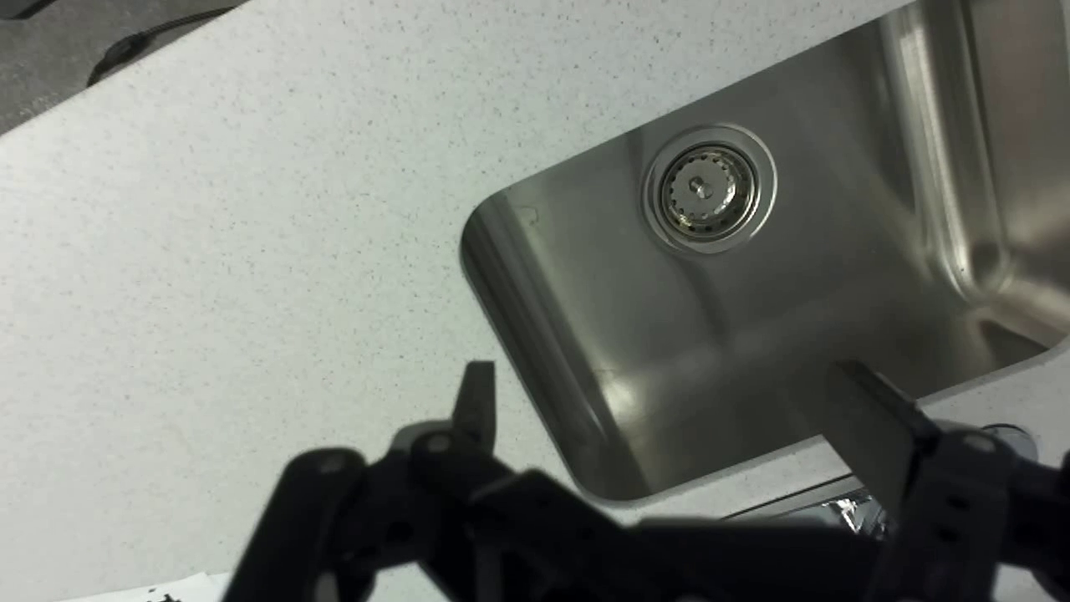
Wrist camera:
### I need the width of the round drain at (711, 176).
Approx. 11.6 cm.

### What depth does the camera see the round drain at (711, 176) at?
Approx. 54.7 cm.

